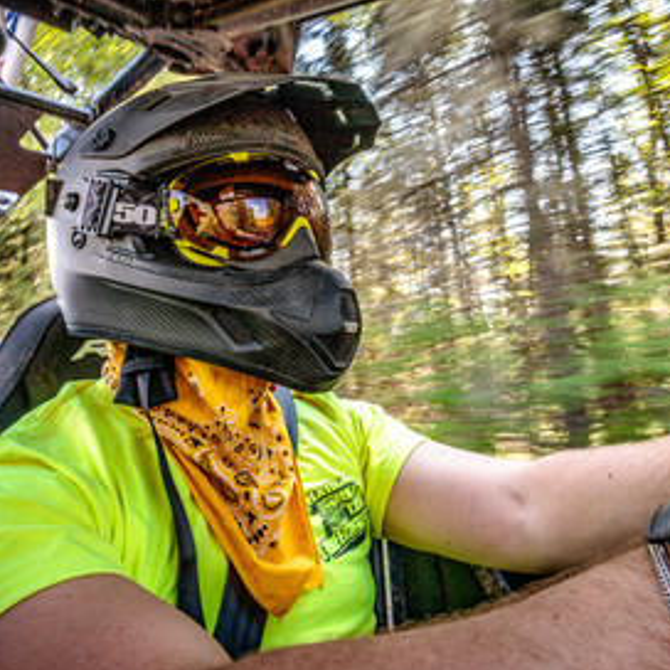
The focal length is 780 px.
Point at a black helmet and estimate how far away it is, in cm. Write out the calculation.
Position in the image: (166, 247)
Edge pixels: (48, 237), (323, 217)
Size in pixels = √((323 - 48)² + (237 - 217)²) = 276 px
Physical size ≈ 26.3 cm
Depth = focal length · physical size / size in pixels = 780 · 26.3 / 276 = 74.3 cm
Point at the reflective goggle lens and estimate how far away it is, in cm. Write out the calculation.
Position in the image: (247, 208)
Edge pixels: (168, 205), (323, 210)
Size in pixels = √((323 - 168)² + (210 - 205)²) = 155 px
Physical size ≈ 15.1 cm
Depth = focal length · physical size / size in pixels = 780 · 15.1 / 155 = 76.0 cm
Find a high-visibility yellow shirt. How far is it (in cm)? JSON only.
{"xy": [117, 525], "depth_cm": 60.8}
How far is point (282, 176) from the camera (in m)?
0.791
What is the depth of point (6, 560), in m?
0.502
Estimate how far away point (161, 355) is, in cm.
70.9
